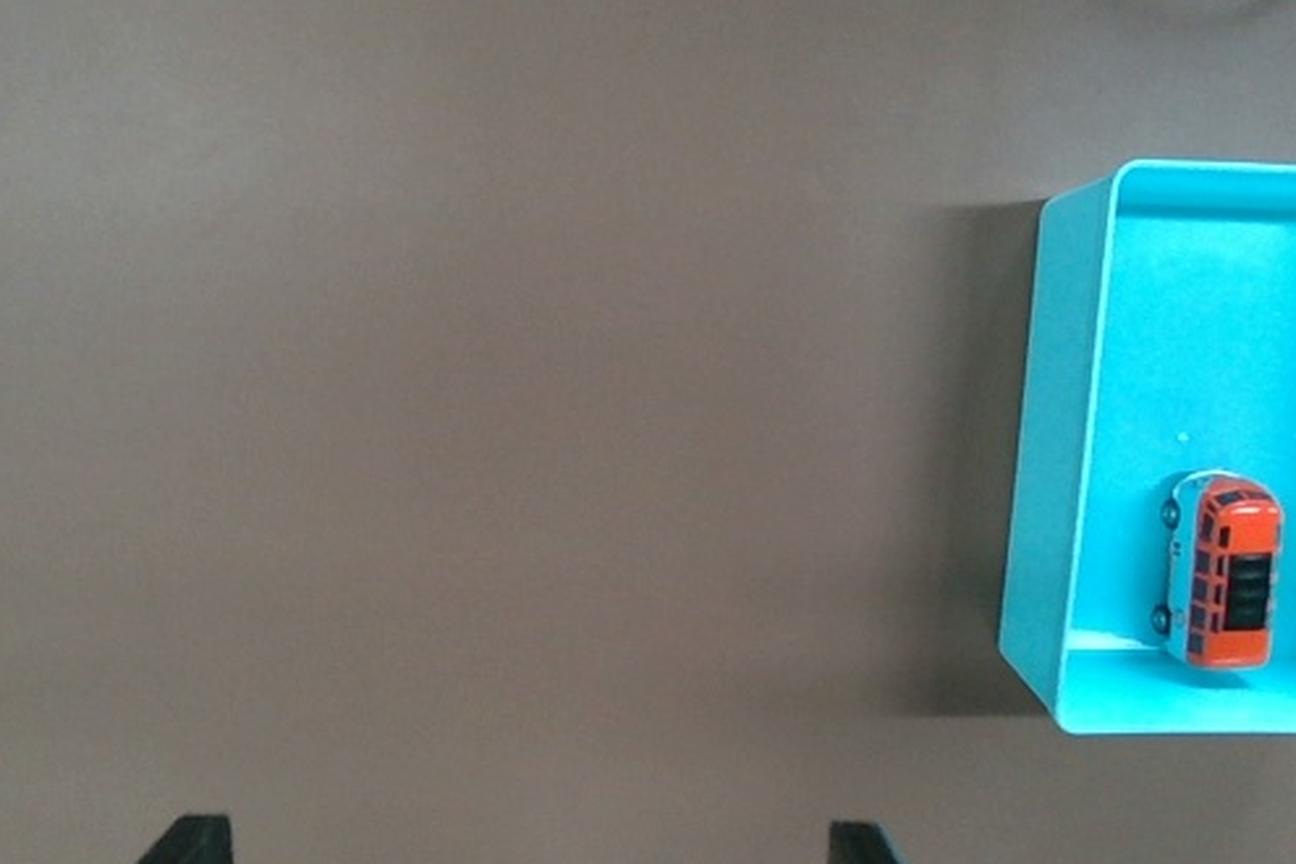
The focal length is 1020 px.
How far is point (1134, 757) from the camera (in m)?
0.697
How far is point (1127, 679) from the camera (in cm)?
64.7
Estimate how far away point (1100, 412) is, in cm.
65.6
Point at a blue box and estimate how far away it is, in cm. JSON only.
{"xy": [1237, 315], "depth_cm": 64.9}
